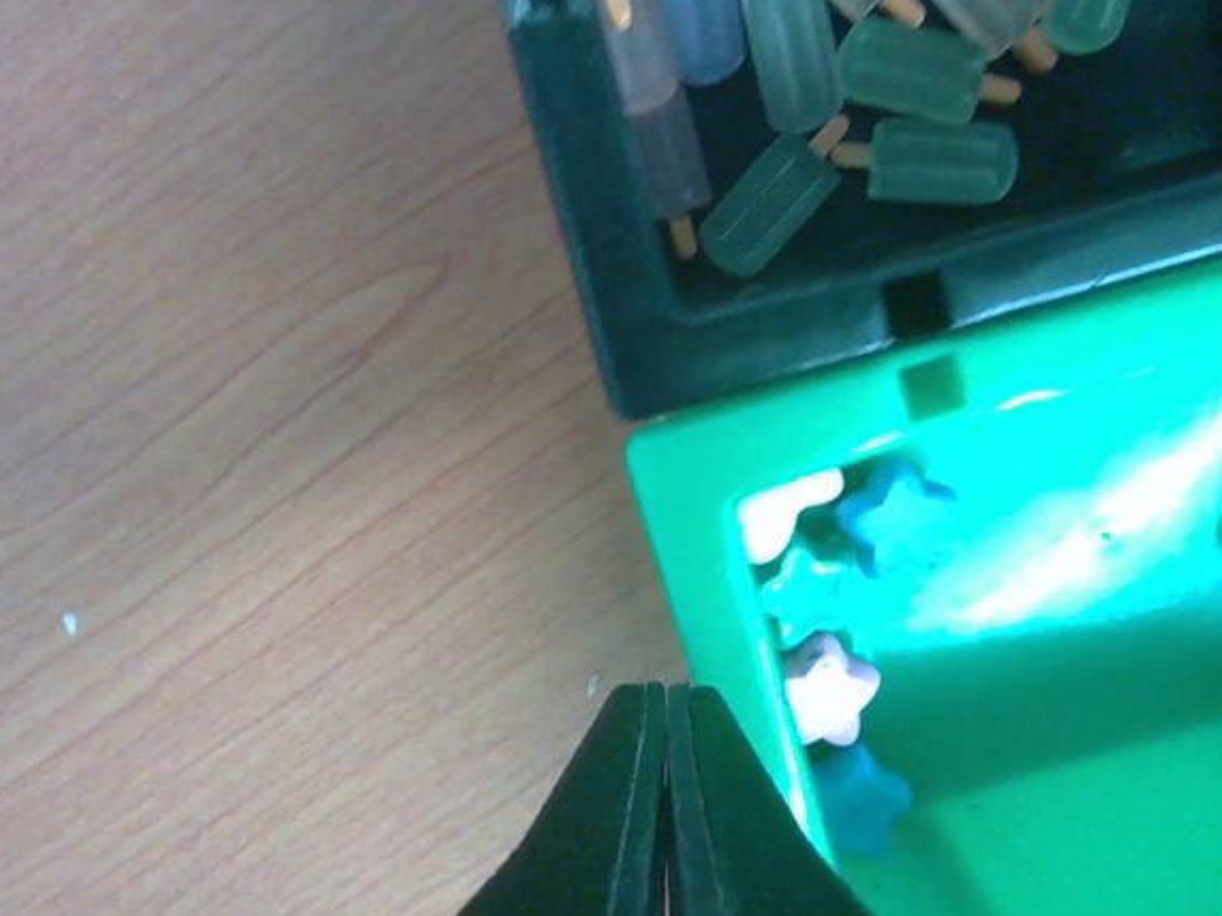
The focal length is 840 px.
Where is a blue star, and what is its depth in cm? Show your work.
Pixel: (895, 521)
Opposite edges: (861, 561), (938, 484)
Apparent size = sqrt((938 - 861)^2 + (561 - 484)^2) = 109 px
Real size ≈ 2.1 cm
Depth = focal length * real size / apparent size = 840 * 2.1 / 109 = 16.2 cm
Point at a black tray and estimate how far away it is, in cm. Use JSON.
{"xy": [1186, 142], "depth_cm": 16.3}
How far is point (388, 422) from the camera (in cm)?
16.8
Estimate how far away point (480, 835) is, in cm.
18.2
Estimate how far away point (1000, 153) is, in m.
0.158
